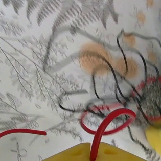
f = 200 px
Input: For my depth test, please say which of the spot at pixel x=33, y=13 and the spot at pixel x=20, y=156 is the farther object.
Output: the spot at pixel x=33, y=13
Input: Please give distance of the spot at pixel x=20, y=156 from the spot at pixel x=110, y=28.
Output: 6.9 inches
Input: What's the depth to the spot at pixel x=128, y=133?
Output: 8.5 inches
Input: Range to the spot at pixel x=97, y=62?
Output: 9.0 inches
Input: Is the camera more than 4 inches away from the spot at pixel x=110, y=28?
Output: yes
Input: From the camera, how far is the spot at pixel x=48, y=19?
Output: 9.0 inches
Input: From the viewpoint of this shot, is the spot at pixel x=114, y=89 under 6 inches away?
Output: no
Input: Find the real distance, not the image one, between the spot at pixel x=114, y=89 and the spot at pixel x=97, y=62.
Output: 1.4 inches
